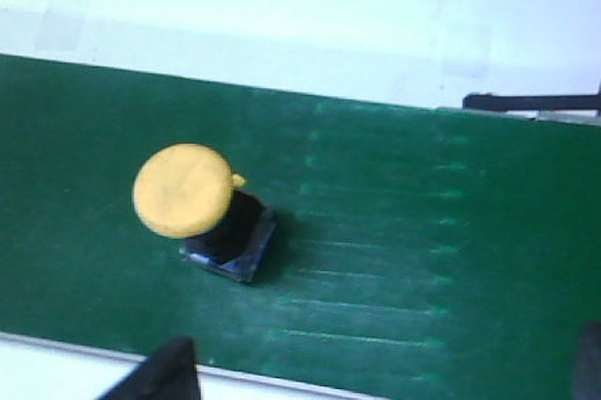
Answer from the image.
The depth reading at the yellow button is 242 millimeters.
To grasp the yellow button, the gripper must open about 36 millimeters.
